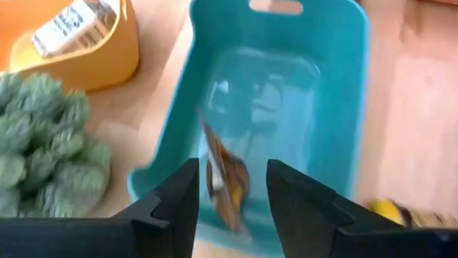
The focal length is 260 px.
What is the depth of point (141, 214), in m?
0.062
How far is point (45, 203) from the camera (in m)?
0.175
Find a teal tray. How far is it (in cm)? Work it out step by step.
Position in the image: (346, 73)
Endpoints: (178, 83), (359, 147)
Size in pixels = √((359 - 178)² + (147 - 83)²) = 192 px
Real size ≈ 15.1 cm
Distance from the camera = focal length × real size / size in pixels = 260 × 15.1 / 192 = 20.4 cm
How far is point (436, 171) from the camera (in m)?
0.226
